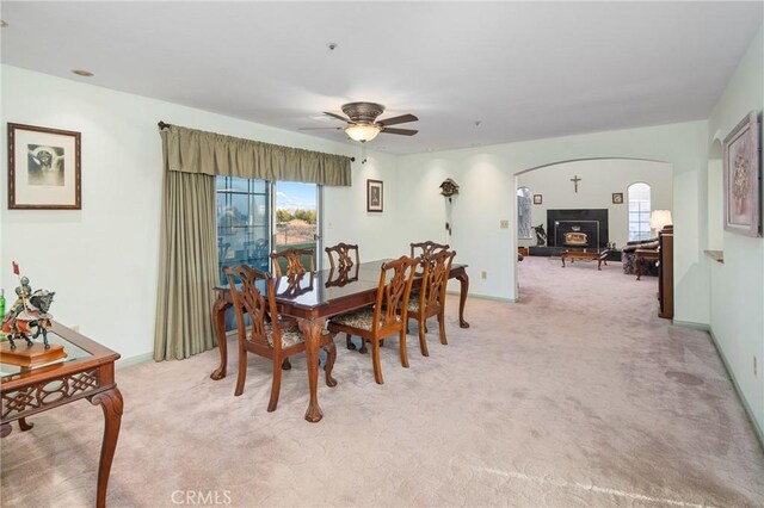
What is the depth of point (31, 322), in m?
1.688
